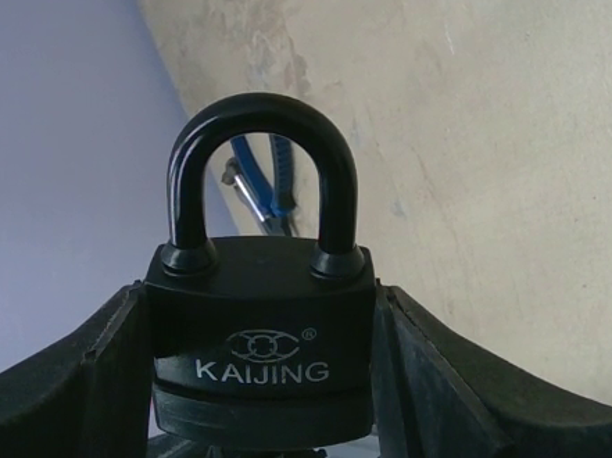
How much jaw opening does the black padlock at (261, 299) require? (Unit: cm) 5.3 centimeters
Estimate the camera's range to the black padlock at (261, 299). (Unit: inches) 5.3 inches
